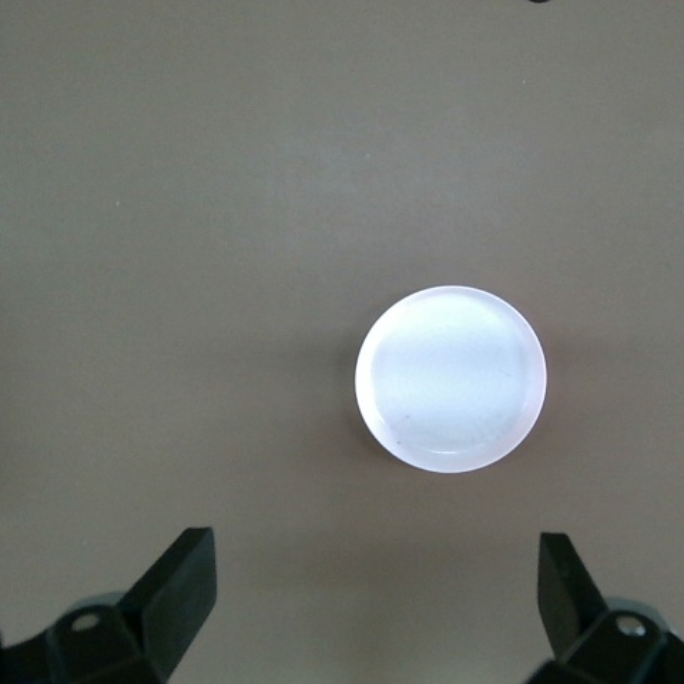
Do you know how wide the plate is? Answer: 0.18 m
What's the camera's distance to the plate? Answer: 0.54 m
